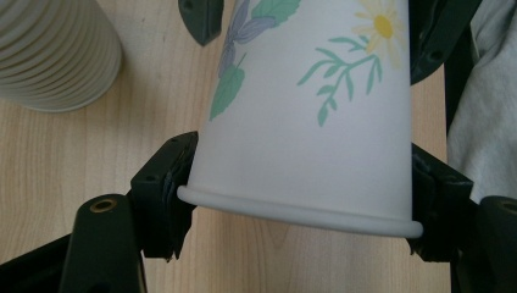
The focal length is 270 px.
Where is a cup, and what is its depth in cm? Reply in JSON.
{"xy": [305, 122], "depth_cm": 5.2}
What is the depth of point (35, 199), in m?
0.148
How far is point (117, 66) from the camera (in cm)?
15.9
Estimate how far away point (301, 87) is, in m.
0.054
